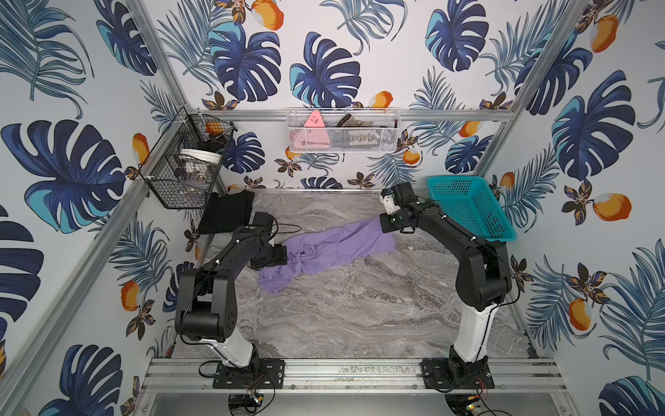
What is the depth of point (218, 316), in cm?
46.7
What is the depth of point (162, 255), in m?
0.837
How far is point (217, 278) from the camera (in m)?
0.479
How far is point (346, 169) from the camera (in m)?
1.190
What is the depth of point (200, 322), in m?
0.471
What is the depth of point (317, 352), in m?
0.805
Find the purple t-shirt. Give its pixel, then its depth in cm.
(307, 253), 102.0 cm
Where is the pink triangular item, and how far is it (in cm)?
(314, 135), 88.3 cm
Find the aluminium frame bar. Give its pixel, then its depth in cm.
(356, 113), 94.2 cm
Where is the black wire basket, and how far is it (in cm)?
(181, 174), 94.8 cm
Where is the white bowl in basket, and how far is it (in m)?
(203, 156), 0.814 m
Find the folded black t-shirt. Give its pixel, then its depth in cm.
(233, 207), 113.8 cm
